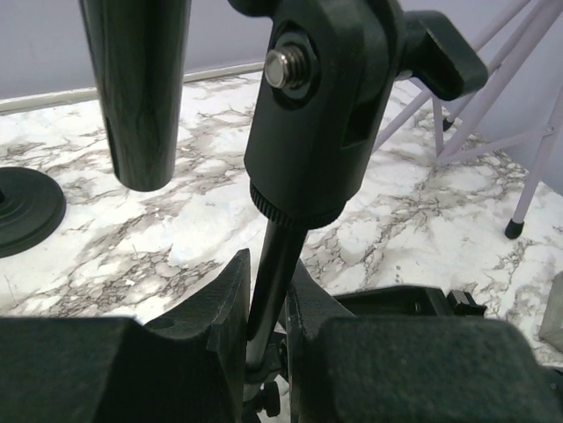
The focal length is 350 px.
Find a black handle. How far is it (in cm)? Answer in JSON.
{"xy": [438, 57], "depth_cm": 6.4}
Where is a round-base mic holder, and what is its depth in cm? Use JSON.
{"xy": [32, 198], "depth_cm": 35.3}
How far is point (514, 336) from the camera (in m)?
0.03
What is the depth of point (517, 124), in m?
0.60
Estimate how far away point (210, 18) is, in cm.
54.9
